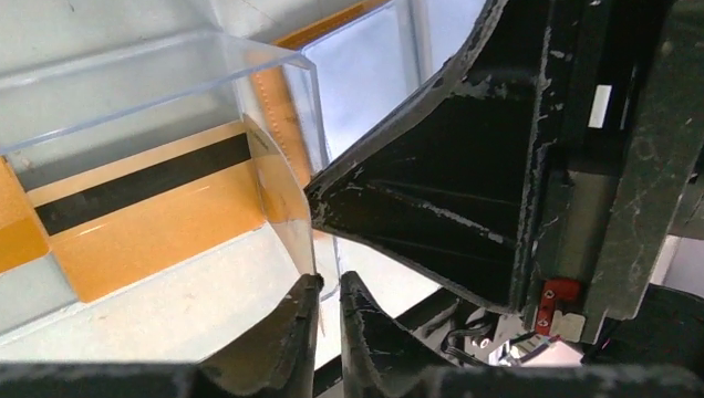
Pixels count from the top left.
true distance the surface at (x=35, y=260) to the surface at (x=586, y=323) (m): 0.19
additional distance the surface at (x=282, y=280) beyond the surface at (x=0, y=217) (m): 0.10
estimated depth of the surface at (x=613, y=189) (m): 0.10
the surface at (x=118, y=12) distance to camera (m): 0.16
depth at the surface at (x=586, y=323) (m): 0.11
